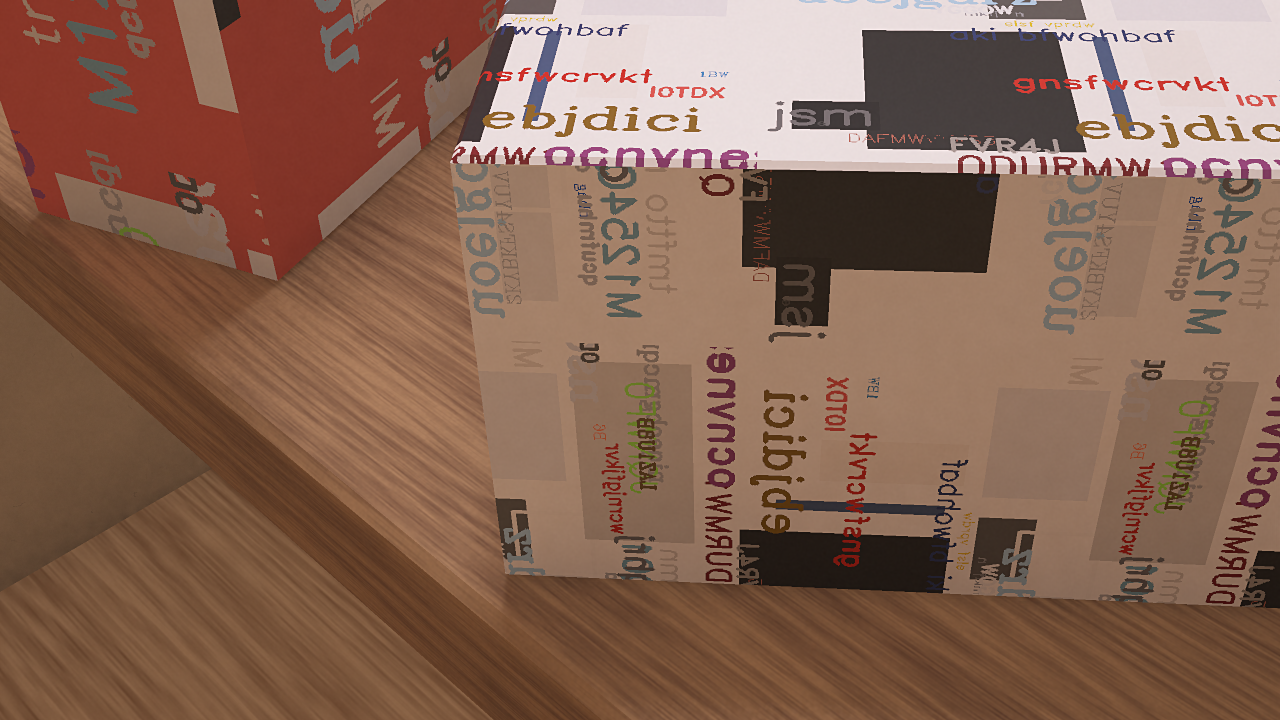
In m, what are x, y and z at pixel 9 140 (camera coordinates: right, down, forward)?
(-0.143, -0.050, 0.345)

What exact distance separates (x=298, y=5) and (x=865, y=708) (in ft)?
0.536

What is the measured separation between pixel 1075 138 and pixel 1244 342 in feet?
0.118

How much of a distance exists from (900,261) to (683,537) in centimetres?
5.9

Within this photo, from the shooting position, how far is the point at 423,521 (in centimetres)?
24.7

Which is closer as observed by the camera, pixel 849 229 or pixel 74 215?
pixel 849 229

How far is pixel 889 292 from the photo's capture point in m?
0.195

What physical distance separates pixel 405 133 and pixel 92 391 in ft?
2.801

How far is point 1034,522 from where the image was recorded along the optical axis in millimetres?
219

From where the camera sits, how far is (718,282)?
0.645 feet

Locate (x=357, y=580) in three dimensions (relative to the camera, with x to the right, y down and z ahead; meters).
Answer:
(-0.050, 0.039, 0.267)

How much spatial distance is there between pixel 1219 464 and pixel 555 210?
98mm

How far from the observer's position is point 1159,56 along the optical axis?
201 mm

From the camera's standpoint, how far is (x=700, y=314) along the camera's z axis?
0.657 ft

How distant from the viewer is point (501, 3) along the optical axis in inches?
13.74

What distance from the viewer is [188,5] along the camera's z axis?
0.263m

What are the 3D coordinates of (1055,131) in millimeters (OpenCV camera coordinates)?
(51, -28, 188)

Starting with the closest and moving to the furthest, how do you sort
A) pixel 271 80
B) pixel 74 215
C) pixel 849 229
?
1. pixel 849 229
2. pixel 271 80
3. pixel 74 215

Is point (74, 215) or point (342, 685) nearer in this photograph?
point (74, 215)

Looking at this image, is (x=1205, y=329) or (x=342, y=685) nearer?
(x=1205, y=329)

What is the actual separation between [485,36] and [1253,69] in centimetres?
19.1

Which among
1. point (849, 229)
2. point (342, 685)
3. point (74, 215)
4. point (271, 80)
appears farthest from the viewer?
point (342, 685)

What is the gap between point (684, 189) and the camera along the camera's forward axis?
0.616ft
